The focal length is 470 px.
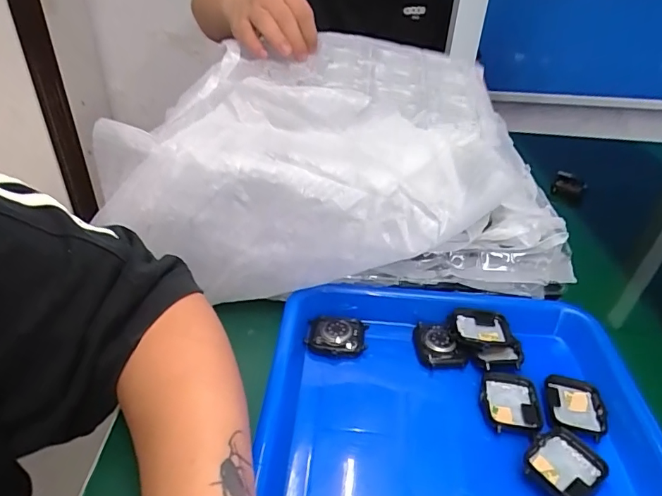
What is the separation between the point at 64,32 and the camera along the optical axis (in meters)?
1.159

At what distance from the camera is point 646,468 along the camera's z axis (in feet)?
0.972

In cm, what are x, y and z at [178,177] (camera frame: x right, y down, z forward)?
(-11.4, -5.3, 35.5)

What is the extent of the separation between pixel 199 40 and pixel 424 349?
127.6 cm

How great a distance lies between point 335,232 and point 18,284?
0.665 ft

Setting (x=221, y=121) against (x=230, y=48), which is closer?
(x=221, y=121)

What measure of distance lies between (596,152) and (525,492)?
69.1 centimetres

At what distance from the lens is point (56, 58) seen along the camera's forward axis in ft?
3.719

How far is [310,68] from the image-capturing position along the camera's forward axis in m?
0.526

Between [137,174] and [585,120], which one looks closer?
[137,174]

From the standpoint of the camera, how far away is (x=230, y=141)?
1.210ft

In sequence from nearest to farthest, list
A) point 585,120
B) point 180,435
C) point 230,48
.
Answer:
point 180,435 → point 230,48 → point 585,120

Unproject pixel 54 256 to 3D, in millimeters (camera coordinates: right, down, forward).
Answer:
(-149, 4, 256)

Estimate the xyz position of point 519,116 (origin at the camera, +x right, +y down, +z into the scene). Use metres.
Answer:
(0.522, -0.363, 1.311)

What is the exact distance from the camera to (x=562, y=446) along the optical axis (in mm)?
298

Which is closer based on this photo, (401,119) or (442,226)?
(442,226)

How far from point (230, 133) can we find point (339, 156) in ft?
0.290

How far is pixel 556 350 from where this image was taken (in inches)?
15.08

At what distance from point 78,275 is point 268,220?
14.1cm

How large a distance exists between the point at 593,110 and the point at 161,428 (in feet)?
4.371

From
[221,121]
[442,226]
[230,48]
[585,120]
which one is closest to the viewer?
[442,226]

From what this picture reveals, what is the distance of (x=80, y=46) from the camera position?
122.0 centimetres

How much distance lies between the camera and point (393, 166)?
0.363m
